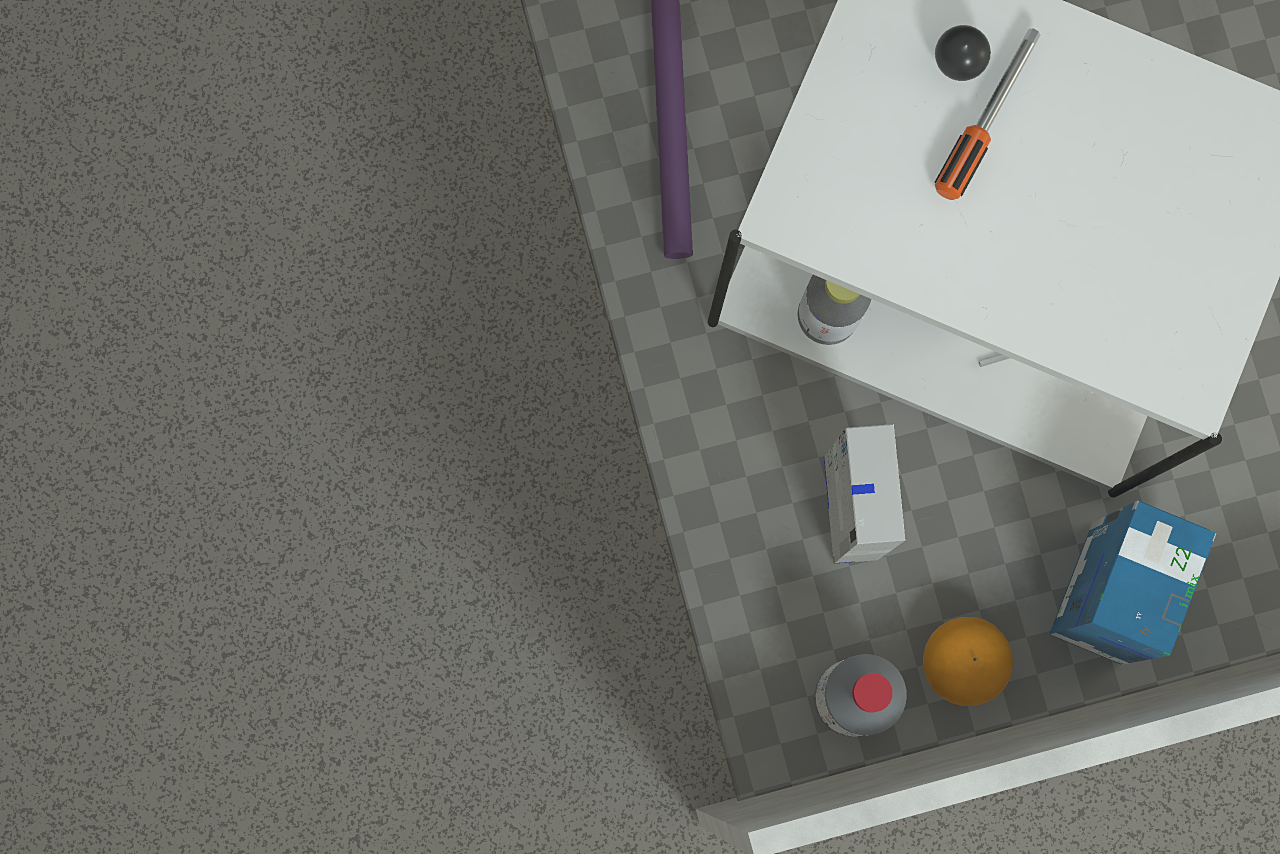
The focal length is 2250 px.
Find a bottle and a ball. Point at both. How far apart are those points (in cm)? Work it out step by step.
Bottle: at (830, 311), depth: about 181.1 cm
Ball: at (962, 53), depth: about 159.8 cm
Offset in the image plane: about 18.8 cm
Depth offset = 181.1 - 159.8 = 21.3 cm
Total distance = sqrt(offset in the image plane^2 + depth offset^2) = sqrt(18.8^2 + 21.3^2) = 28.4 cm
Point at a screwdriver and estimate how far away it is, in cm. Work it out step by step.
Position in the image: (978, 133)
Opposite edges: (944, 196), (1035, 30)
Size in the image = sqrt((1035 - 944)^2 + (196 - 30)^2) = 189 px
Actual size: about 14.2 cm
Distance from the camera = focal length * actual size / size in the image = 2250 * 14.2 / 189 = 169.0 cm
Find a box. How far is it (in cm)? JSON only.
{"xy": [1133, 584], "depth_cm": 173.9}
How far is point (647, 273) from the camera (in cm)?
193.6
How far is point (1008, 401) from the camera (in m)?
1.908
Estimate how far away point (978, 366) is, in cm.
191.2
